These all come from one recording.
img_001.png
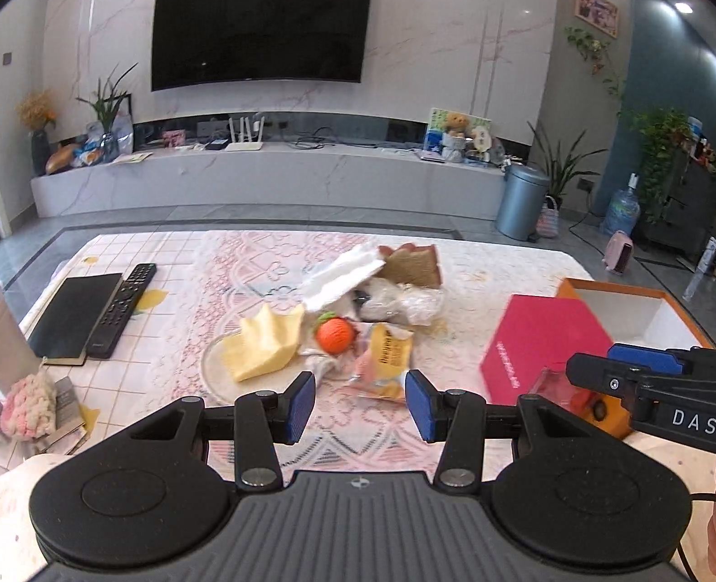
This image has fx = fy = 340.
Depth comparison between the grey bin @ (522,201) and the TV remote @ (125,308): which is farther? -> the grey bin
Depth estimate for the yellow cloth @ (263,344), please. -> approximately 385 mm
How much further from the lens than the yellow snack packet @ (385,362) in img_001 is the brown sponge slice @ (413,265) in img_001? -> approximately 95 mm
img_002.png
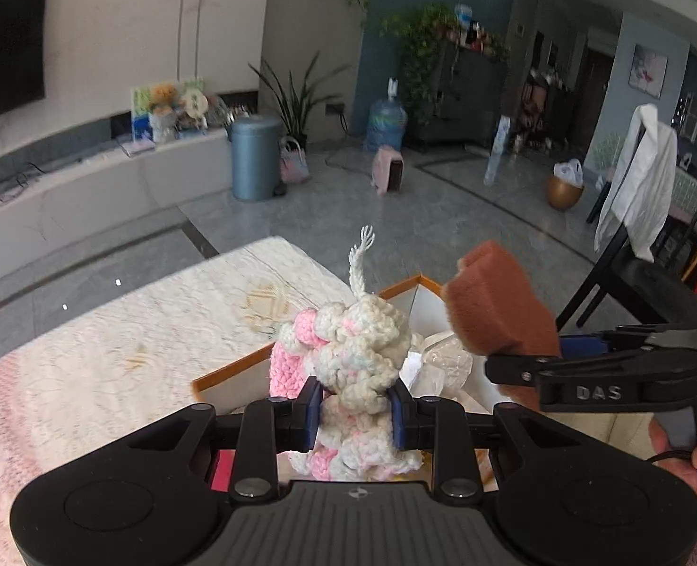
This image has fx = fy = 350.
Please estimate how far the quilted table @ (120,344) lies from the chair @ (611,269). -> approximately 1059 mm
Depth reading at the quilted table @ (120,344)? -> approximately 390 mm
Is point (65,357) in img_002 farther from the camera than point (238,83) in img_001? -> no
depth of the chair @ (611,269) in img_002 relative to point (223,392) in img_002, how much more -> approximately 472 mm
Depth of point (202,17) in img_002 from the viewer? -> approximately 1289 mm
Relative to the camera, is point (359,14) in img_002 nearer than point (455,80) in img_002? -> yes
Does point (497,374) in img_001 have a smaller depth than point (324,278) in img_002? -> yes
